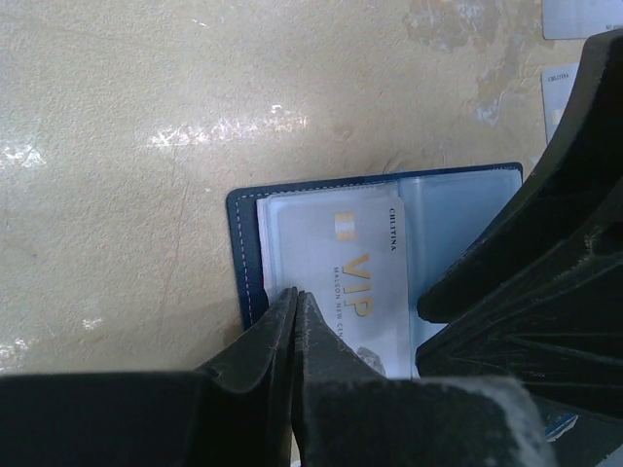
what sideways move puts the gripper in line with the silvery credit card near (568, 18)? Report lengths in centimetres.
15.0 to the right
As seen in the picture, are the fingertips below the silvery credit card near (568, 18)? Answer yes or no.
yes
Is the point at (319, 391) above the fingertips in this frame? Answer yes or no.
no
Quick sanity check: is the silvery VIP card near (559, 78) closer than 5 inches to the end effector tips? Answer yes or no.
no
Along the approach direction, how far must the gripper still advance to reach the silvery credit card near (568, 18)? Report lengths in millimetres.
151
